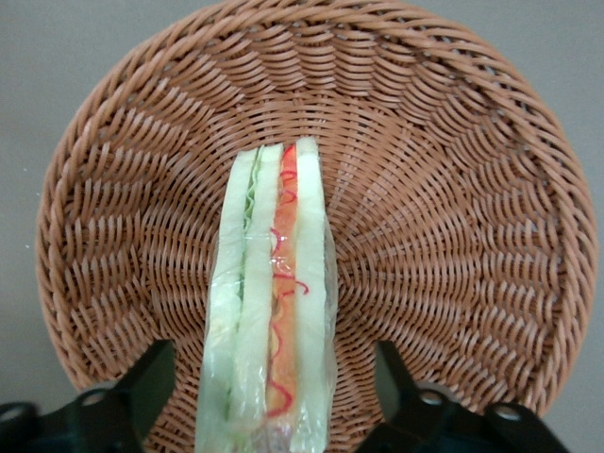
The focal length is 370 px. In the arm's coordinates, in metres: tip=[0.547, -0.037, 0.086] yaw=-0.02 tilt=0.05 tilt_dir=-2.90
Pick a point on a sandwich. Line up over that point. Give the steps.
Sandwich: pixel (272, 311)
Where the gripper would land: (277, 348)
Error right in the image ≈ 0.001 m
Error up in the image ≈ 0.022 m
Image right, in the arm's axes = (cos(yaw), sin(yaw)) = (cos(-0.02), sin(-0.02)) = (1.000, -0.020)
Image up, in the arm's axes = (-sin(yaw), cos(yaw)) = (0.020, 1.000)
Move = error right * image right + error up * image up = 0.001 * (1.000, -0.020) + 0.022 * (0.020, 1.000) = (0.001, 0.022) m
New position = tip + move = (0.547, -0.037) + (0.001, 0.022) = (0.548, -0.015) m
Distance to move = sqrt(0.001^2 + 0.022^2) = 0.022 m
Lined up to begin with (within 0.02 m)? 0.022 >= 0.02, so no
